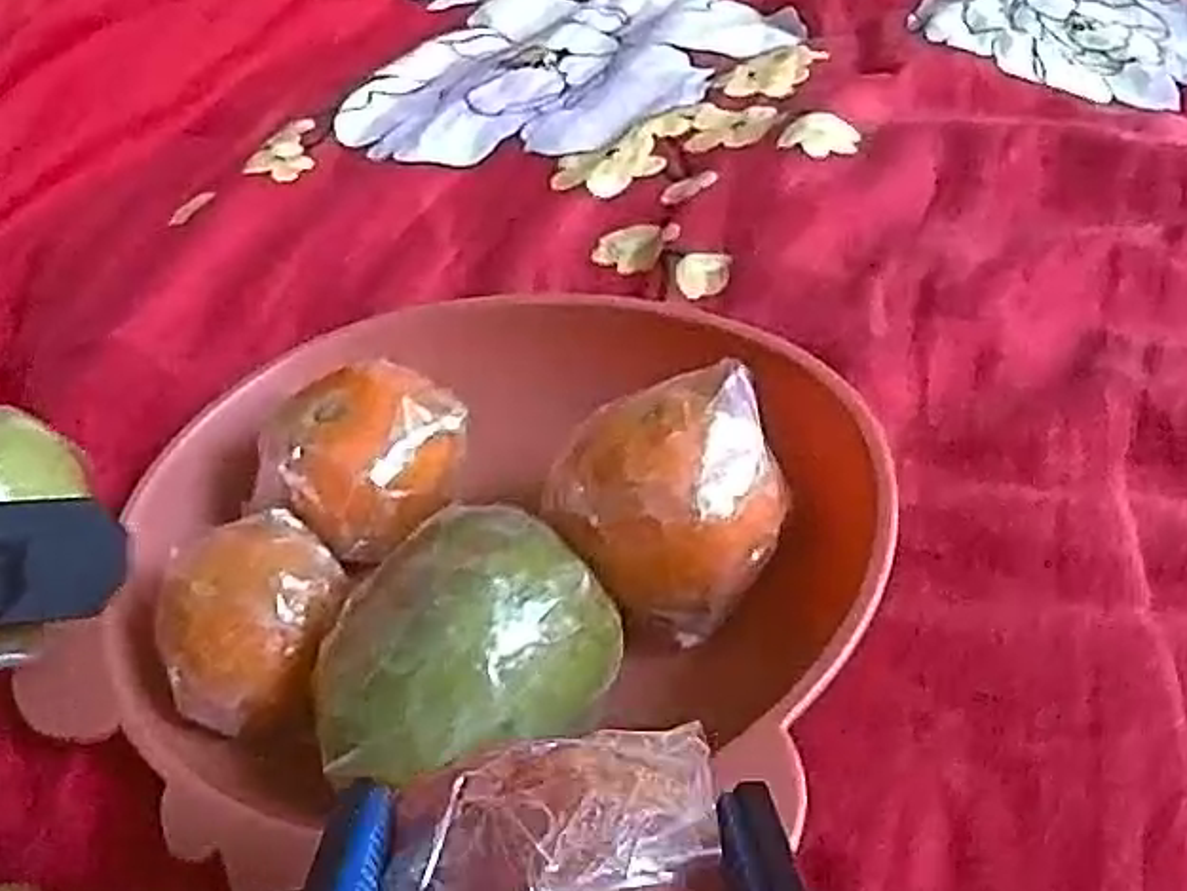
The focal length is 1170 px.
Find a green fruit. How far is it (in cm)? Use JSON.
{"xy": [475, 635], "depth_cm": 17.3}
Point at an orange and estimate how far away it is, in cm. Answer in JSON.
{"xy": [244, 608], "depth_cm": 19.7}
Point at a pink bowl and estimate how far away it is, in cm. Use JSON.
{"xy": [528, 361], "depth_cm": 24.8}
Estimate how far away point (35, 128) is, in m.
0.413
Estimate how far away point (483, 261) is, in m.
0.297
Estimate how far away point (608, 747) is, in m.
0.116
